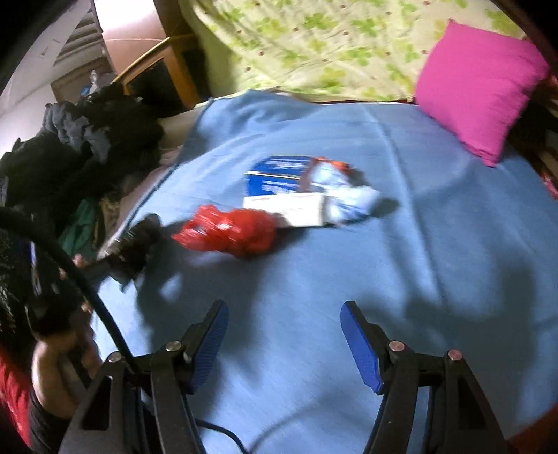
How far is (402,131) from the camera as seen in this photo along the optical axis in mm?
342

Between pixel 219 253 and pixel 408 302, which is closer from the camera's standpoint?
pixel 408 302

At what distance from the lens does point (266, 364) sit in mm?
164

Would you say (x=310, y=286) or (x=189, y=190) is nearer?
(x=310, y=286)

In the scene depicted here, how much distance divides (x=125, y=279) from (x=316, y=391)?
0.823 ft

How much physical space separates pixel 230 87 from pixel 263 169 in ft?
2.715

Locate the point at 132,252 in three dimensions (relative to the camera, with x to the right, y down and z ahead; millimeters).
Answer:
(-191, 8, 225)

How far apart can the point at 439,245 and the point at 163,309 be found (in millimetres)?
322

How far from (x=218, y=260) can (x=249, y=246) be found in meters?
0.054

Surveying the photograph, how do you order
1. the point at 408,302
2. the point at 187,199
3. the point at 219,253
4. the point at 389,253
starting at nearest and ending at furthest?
the point at 408,302, the point at 389,253, the point at 219,253, the point at 187,199

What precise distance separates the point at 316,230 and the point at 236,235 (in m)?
0.090

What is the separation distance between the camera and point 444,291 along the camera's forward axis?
0.155 m

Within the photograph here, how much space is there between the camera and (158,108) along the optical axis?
73.0 centimetres

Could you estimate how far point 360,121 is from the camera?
397 mm

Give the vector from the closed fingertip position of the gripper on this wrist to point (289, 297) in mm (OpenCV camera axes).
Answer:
(6, 12, 69)

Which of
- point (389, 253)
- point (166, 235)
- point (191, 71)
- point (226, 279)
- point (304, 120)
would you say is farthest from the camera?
point (191, 71)

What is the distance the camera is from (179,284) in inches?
9.50

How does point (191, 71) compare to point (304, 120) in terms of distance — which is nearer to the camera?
point (304, 120)

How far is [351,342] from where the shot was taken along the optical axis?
0.095 m

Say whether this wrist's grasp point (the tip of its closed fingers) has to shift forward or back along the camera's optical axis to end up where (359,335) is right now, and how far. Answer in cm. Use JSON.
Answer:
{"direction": "back", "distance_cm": 4.3}

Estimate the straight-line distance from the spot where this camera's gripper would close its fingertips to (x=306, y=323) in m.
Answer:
0.062

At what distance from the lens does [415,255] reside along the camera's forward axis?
18.4 centimetres

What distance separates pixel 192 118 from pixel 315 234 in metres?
0.661

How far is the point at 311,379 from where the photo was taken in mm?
146

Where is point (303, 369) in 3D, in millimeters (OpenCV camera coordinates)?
(17, 100, 154)

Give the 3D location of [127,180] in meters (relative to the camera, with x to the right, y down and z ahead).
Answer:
(-0.472, -0.200, 0.507)

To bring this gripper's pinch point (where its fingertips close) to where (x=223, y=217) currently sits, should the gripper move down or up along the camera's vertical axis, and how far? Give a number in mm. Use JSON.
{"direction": "up", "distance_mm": 65}
